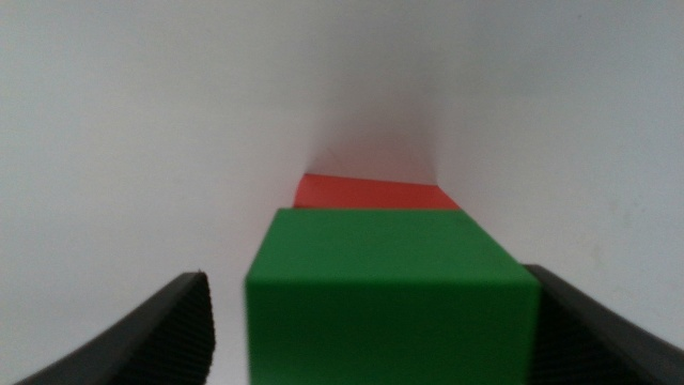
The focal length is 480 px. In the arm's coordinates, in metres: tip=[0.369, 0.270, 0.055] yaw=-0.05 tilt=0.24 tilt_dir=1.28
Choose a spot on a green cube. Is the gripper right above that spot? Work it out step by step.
Green cube: pixel (390, 289)
Where the gripper would land: (364, 325)
Offset right in the picture ≈ 0.002 m
Offset up in the picture ≈ 0.018 m
Picture right, in the arm's axes = (cos(yaw), sin(yaw)) = (cos(-0.05), sin(-0.05)) = (0.999, -0.050)
Picture up, in the arm's axes = (-sin(yaw), cos(yaw)) = (0.050, 0.999)
Move = offset right × picture right + offset up × picture up = 0.002 × (0.999, -0.050) + 0.018 × (0.050, 0.999) = (0.003, 0.018) m
New position = tip + move = (0.369, 0.270) + (0.003, 0.018) = (0.372, 0.288) m
Length of the move = √(0.003² + 0.018²) = 0.018 m
Lined up (within 0.02 m)? 0.018 < 0.02, so yes
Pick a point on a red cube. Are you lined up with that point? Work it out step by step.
Red cube: pixel (368, 193)
Where the gripper would land: (364, 325)
Offset right in the picture ≈ 0.006 m
Offset up in the picture ≈ 0.028 m
Picture right, in the arm's axes = (cos(yaw), sin(yaw)) = (cos(-0.05), sin(-0.05)) = (0.999, -0.050)
Picture up, in the arm's axes = (-sin(yaw), cos(yaw)) = (0.050, 0.999)
Move = offset right × picture right + offset up × picture up = 0.006 × (0.999, -0.050) + 0.028 × (0.050, 0.999) = (0.007, 0.028) m
New position = tip + move = (0.369, 0.270) + (0.007, 0.028) = (0.376, 0.298) m
Length of the move = √(0.007² + 0.028²) = 0.029 m
Lined up (within 0.02 m)? 0.029 ≥ 0.02, so no
